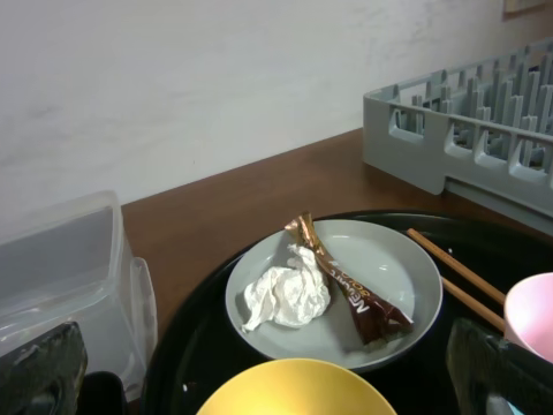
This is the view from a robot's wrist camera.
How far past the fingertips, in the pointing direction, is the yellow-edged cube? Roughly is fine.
I'd need a view that shows the yellow-edged cube, and this one doesn't.

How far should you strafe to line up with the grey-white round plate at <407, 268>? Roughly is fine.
Best guess: 13 cm to the right.

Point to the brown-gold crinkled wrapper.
<360, 302>

